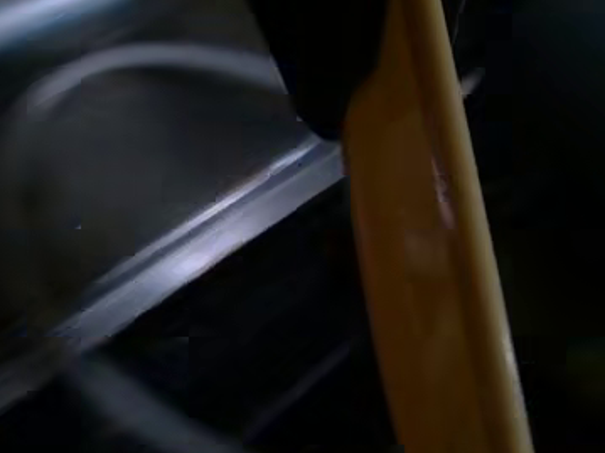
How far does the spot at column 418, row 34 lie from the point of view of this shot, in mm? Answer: 61 mm.
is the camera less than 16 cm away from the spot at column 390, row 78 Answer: Yes.
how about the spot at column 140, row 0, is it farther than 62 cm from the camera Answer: No.
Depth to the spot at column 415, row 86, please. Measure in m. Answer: 0.064 m.
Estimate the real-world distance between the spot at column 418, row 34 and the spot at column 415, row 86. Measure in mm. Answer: 5 mm.
